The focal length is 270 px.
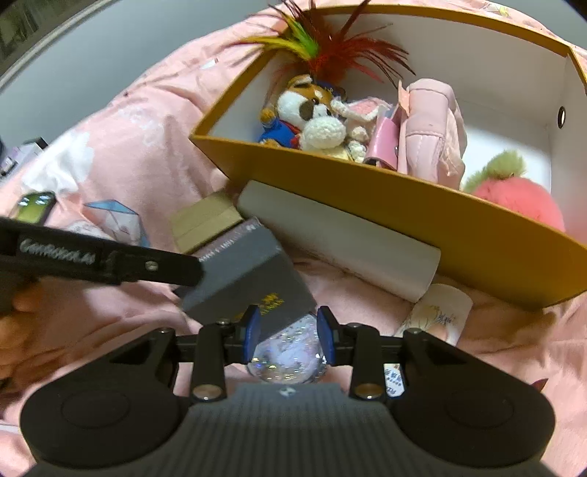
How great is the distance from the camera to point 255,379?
0.617 feet

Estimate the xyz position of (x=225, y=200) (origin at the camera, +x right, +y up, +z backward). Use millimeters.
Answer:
(-54, 40, -229)

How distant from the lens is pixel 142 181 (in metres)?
0.220

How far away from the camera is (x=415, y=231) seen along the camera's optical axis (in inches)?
6.08

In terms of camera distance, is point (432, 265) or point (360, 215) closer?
point (432, 265)

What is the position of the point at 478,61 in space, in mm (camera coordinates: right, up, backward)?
(191, 186, -177)

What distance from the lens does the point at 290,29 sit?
0.229 meters

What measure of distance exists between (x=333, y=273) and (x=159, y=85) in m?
0.268

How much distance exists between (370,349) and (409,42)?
0.972ft

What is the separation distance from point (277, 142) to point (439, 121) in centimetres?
13.4

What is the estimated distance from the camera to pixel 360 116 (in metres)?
0.188

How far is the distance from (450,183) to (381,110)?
0.295ft

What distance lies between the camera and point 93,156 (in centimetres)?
20.7

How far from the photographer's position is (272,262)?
0.512 feet

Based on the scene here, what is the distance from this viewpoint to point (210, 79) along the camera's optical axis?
0.835ft

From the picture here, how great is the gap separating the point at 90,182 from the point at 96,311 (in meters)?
0.130

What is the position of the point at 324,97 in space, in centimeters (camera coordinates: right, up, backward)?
(3.5, 14.6, -24.0)

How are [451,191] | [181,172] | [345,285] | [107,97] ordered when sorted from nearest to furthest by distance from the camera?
[451,191], [345,285], [181,172], [107,97]

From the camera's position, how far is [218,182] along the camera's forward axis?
265 millimetres

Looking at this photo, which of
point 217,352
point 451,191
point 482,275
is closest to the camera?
point 217,352

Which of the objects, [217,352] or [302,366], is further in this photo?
[302,366]

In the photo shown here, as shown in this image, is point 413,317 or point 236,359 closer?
point 236,359

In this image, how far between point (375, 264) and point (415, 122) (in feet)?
0.331
